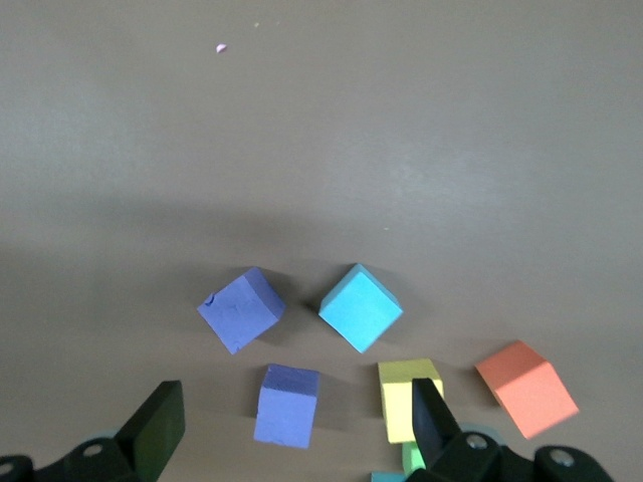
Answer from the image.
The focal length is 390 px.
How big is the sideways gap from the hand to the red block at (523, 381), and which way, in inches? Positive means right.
8.1
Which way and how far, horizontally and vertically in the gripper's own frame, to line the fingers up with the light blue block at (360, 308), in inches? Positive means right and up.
[1.9, -1.2]
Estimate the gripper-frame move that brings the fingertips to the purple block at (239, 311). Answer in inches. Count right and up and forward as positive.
[-2.8, -1.3, 8.6]
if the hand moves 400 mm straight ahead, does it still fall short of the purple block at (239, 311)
No.
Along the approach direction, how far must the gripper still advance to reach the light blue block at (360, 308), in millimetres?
213
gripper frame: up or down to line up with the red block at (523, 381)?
down
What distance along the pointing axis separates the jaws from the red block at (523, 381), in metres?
0.197
